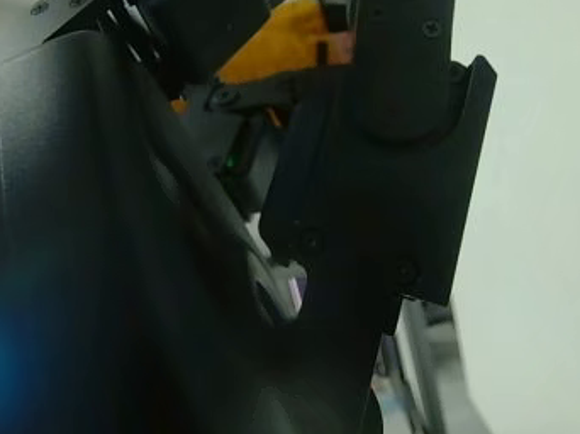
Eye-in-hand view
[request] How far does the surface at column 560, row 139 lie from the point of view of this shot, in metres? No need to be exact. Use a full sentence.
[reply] Looking through the camera, the surface at column 560, row 139 is about 0.36 metres away.
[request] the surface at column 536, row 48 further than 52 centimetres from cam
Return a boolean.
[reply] false
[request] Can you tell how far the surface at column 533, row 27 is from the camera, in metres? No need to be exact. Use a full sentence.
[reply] The surface at column 533, row 27 sits 0.34 metres from the camera.
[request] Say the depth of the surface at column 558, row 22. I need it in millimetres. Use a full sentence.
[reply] The surface at column 558, row 22 has a depth from the camera of 311 millimetres.
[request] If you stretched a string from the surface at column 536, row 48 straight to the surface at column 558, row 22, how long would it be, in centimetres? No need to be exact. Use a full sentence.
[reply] As the crow flies, the surface at column 536, row 48 to the surface at column 558, row 22 is 3 centimetres.
